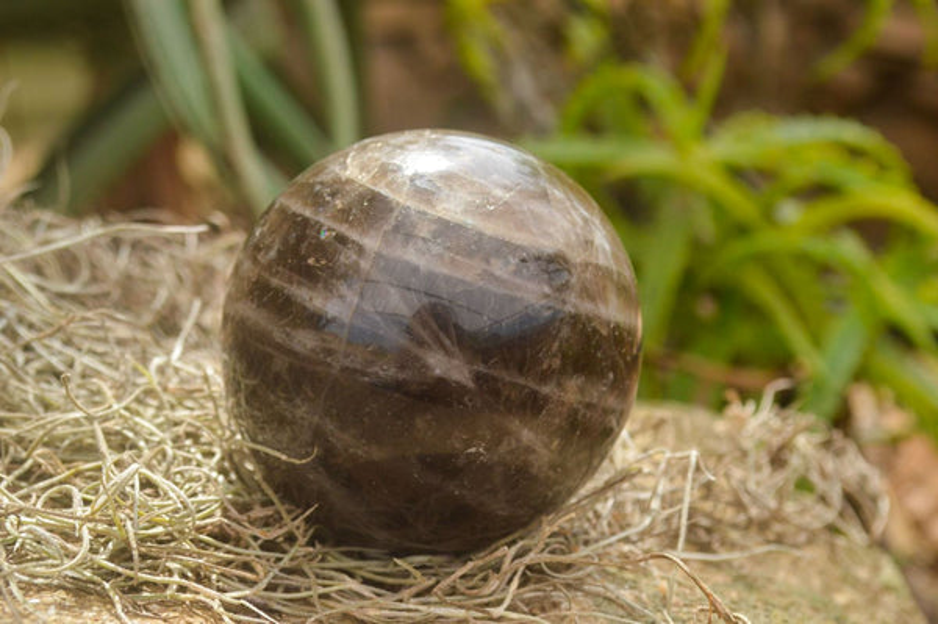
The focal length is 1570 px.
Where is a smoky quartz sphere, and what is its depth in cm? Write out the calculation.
Location: (432, 340)
Edge pixels: (316, 537), (541, 161)
Size in pixels = sqrt((541 - 316)**2 + (537 - 161)**2) = 438 px
True size ~ 8.0 cm
Depth = focal length * true size / size in pixels = 1570 * 8.0 / 438 = 28.7 cm
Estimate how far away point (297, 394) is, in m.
0.287
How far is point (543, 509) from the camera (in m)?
0.297
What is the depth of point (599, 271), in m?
0.293
